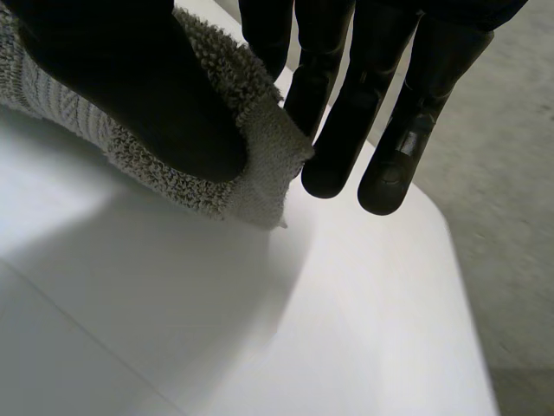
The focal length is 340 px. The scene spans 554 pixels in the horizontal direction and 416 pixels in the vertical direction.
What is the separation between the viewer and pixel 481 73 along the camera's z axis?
503 millimetres

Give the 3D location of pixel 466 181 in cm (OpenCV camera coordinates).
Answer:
(32.4, -4.0, 57.1)

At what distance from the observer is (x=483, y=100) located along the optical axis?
515mm

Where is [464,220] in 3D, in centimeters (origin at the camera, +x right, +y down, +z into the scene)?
(33.6, 2.7, 59.8)

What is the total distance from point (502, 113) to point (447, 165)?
0.353ft

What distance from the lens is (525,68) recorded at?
0.482 m

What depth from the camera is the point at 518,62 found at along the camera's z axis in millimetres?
482

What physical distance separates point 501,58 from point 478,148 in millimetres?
134

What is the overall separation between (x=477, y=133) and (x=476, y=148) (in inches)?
0.94

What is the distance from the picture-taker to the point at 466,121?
535mm

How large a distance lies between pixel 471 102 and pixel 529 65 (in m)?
0.082

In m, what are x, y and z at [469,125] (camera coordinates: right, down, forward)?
(0.310, -0.126, 0.536)

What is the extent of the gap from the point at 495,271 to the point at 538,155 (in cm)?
21.9

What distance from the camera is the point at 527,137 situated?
20.26 inches

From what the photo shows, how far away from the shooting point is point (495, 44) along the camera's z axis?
1.586ft

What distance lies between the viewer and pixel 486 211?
57.8 centimetres

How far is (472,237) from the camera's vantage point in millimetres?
605
